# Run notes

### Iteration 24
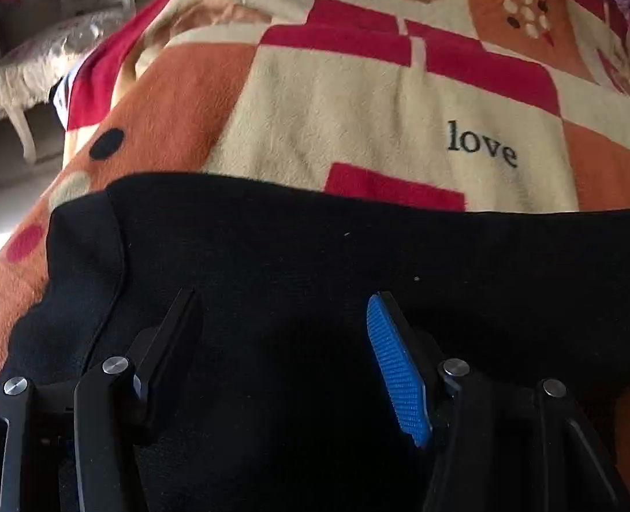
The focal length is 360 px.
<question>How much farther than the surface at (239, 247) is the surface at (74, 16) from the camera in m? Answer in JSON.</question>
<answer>{"value_m": 0.801}</answer>
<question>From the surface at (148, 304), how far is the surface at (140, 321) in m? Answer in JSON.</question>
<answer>{"value_m": 0.008}</answer>
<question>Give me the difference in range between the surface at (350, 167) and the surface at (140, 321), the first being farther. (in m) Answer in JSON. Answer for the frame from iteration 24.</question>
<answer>{"value_m": 0.079}</answer>
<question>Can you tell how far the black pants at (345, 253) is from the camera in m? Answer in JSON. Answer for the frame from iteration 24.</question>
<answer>{"value_m": 0.149}</answer>

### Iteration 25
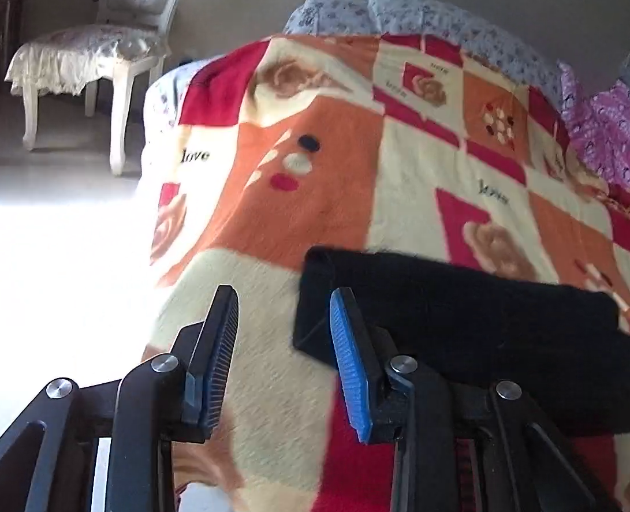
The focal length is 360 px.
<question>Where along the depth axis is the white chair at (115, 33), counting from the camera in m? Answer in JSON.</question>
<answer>{"value_m": 0.901}</answer>

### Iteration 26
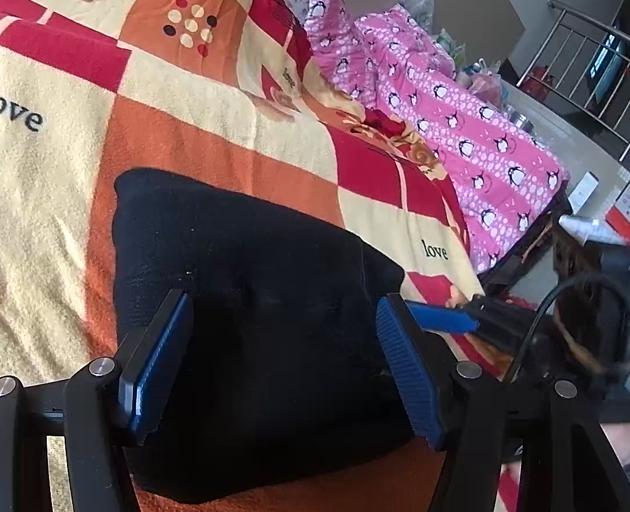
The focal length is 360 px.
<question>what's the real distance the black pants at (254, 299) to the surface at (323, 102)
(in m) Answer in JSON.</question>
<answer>{"value_m": 0.967}</answer>
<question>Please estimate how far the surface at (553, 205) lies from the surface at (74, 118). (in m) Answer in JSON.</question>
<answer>{"value_m": 1.088}</answer>
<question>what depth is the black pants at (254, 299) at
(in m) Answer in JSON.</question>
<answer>{"value_m": 0.156}</answer>
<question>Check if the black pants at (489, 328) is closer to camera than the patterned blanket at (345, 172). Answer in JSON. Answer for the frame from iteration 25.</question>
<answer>{"value": true}</answer>
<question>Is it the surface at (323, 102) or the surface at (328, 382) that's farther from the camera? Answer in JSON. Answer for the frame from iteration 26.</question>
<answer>{"value": "surface at (323, 102)"}</answer>
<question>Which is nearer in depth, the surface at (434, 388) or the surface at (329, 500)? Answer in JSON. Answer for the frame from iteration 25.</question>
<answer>{"value": "surface at (434, 388)"}</answer>
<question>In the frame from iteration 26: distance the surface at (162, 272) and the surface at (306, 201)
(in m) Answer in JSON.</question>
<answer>{"value_m": 0.227}</answer>
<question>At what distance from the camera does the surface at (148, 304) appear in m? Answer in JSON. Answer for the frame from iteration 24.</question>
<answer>{"value_m": 0.137}</answer>
